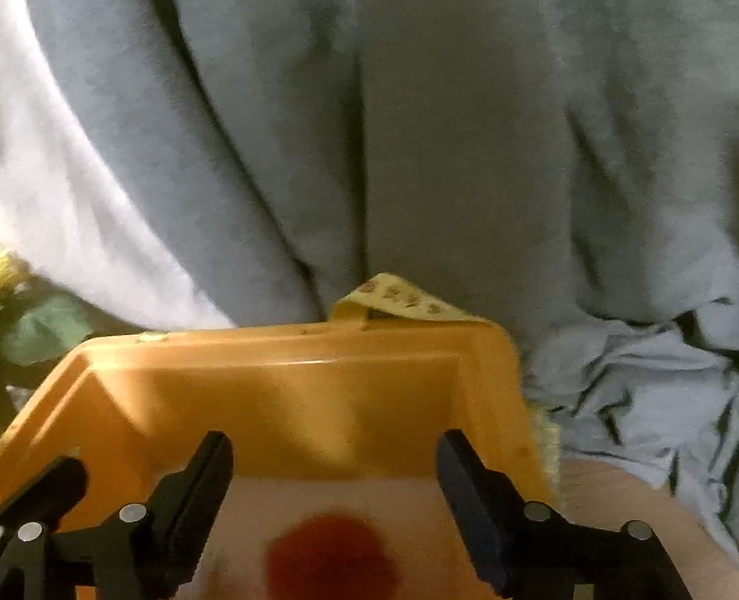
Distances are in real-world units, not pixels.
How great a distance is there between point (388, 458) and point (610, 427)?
19.0cm

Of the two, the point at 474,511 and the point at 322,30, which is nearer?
the point at 474,511

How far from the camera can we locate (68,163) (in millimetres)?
244

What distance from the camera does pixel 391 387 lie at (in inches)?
8.50

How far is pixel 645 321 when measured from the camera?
25.7 centimetres

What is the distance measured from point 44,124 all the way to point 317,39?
26.1 centimetres

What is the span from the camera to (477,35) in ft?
0.442

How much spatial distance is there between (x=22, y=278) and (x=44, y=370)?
89 mm

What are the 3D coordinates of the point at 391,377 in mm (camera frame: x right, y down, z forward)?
(13, 43, 212)

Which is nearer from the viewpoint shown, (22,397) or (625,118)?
(625,118)

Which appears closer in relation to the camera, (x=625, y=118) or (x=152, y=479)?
(x=625, y=118)

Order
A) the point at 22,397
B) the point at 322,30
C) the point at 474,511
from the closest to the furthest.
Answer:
the point at 474,511 < the point at 322,30 < the point at 22,397

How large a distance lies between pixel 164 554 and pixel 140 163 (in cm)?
21.0

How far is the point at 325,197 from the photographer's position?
0.215m

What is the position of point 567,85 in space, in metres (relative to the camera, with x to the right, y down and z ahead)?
(0.130, -0.141, 0.195)

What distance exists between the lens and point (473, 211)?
0.623ft

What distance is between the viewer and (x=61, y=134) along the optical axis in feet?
0.767

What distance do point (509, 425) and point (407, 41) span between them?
173 millimetres

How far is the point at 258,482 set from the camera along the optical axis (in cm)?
26.6

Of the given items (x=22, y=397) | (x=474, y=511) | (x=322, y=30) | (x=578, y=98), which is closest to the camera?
(x=474, y=511)

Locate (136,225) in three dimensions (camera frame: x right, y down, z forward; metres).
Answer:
(-0.211, -0.073, 0.299)

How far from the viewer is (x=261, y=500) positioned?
0.251 meters

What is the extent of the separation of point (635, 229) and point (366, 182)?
7.16 inches
